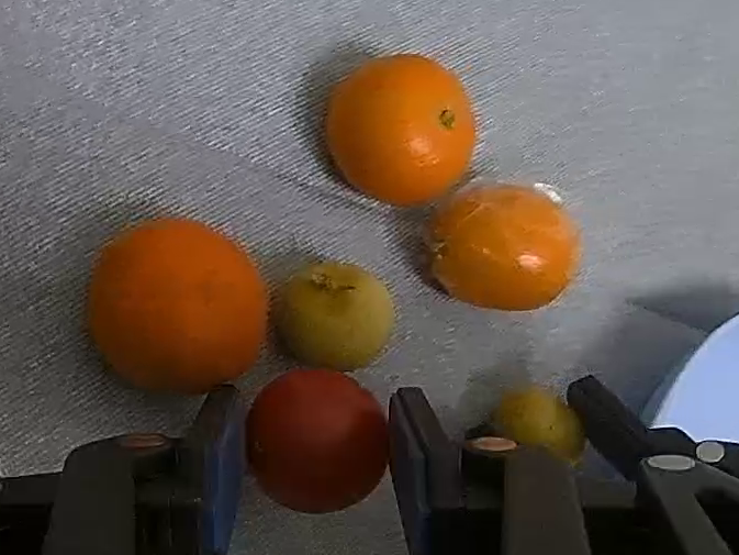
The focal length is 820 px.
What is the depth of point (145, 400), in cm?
18.4
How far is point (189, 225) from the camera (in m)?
0.176
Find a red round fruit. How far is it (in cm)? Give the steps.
Position in the image: (316, 428)
Opposite edges: (317, 368), (317, 512)
Span in pixels = 512 − 368 = 144 px
Real span ≈ 2.8 cm
Distance = focal length × real span / span in pixels = 820 × 2.8 / 144 = 15.9 cm
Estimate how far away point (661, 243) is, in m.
0.276
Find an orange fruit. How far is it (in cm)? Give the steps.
Position in the image: (176, 295)
Opposite edges: (88, 298), (267, 312)
Span in pixels = √((267 − 88)² + (312 − 298)²) = 180 px
Real span ≈ 3.9 cm
Distance = focal length × real span / span in pixels = 820 × 3.9 / 180 = 17.8 cm
